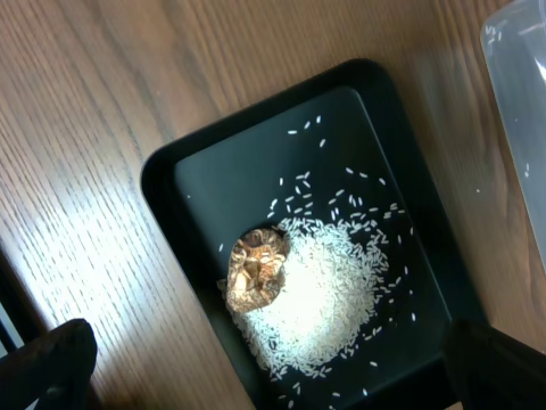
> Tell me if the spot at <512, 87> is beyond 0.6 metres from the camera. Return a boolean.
false
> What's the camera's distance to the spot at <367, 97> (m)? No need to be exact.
0.28
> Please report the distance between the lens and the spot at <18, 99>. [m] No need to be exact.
0.26
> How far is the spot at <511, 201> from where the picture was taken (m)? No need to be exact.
0.32
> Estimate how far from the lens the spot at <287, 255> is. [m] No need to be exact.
0.30
